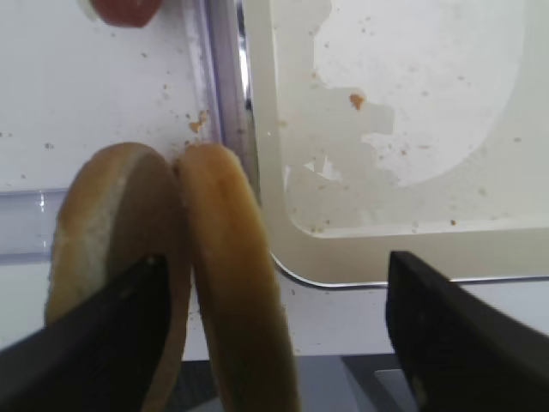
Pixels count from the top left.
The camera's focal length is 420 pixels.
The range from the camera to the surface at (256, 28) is 158mm.
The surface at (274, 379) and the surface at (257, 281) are 24mm apart.
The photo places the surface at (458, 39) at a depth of 159mm.
